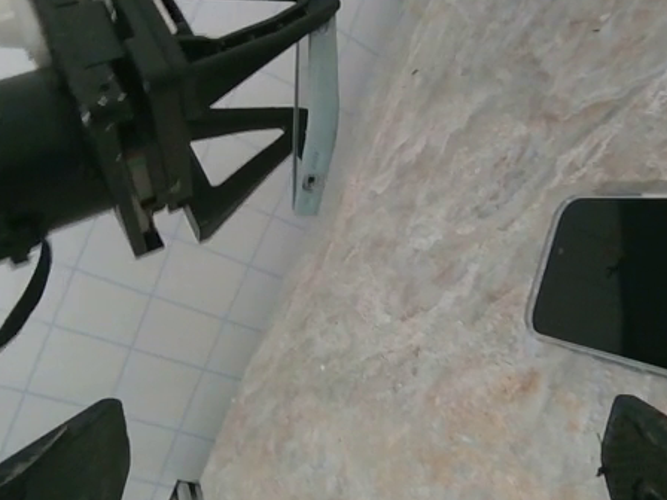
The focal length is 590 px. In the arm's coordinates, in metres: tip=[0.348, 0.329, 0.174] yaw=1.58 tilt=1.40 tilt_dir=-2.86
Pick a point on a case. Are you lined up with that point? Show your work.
Case: at (317, 54)
Spot straight below the gripper: right of the image
Gap right in the image ≈ -0.023 m
Gap up in the image ≈ 0.152 m
Image right, in the arm's axes = (cos(yaw), sin(yaw)) = (cos(1.58), sin(1.58)) = (-0.009, 1.000)
Image up, in the arm's axes = (-sin(yaw), cos(yaw)) = (-1.000, -0.009)
Move = gap right · image right + gap up · image up = -0.023 · (-0.009, 1.000) + 0.152 · (-1.000, -0.009) = (-0.152, -0.024) m
Goal = tip + move = (0.348, 0.329) + (-0.152, -0.024) = (0.196, 0.305) m
Distance to move = √((-0.152)² + (-0.024)²) = 0.154 m
Lined up (within 0.02 m)? 0.154 ≥ 0.02, so no
